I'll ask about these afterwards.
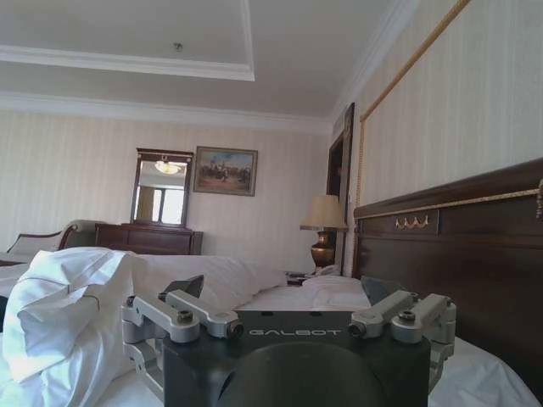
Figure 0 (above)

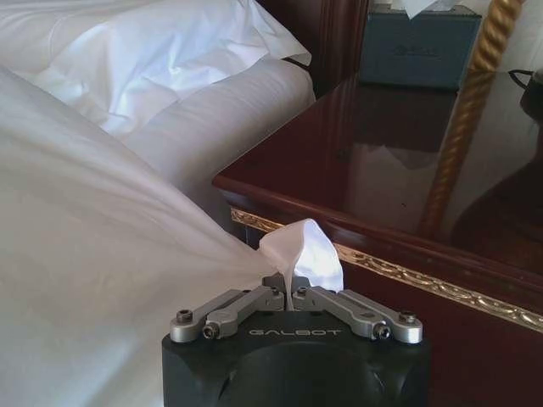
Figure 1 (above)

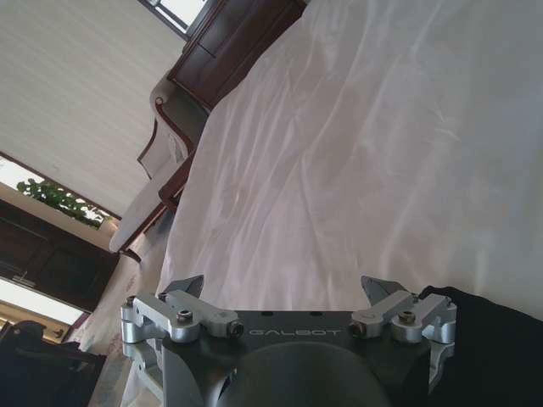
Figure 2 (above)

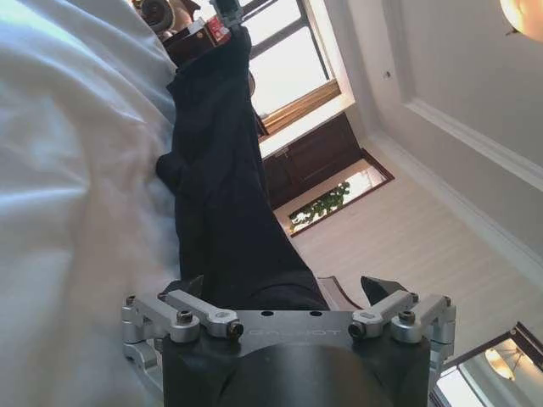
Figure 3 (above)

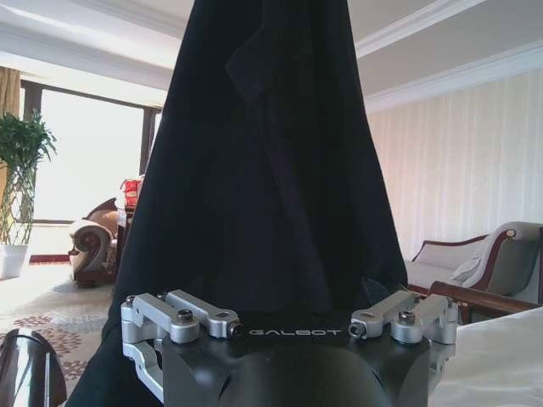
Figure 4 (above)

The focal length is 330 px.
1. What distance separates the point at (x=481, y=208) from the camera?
3.23 meters
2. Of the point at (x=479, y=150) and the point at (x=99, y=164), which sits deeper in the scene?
the point at (x=99, y=164)
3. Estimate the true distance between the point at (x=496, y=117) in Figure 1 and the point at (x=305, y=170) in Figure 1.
0.23 meters
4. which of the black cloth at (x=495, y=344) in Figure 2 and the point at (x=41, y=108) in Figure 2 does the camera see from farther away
the point at (x=41, y=108) in Figure 2
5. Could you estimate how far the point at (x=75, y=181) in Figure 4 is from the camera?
4.25 meters
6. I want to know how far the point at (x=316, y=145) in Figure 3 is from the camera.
5.19 meters
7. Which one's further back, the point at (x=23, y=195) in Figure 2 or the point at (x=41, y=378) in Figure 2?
the point at (x=23, y=195) in Figure 2
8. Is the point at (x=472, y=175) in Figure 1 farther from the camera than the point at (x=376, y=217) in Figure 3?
no
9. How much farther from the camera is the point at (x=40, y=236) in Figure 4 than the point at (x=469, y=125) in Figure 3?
0.60 meters
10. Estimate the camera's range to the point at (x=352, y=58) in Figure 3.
4.53 meters
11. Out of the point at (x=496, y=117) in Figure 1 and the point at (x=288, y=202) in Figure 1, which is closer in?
the point at (x=288, y=202) in Figure 1
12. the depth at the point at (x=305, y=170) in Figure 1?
0.27 meters
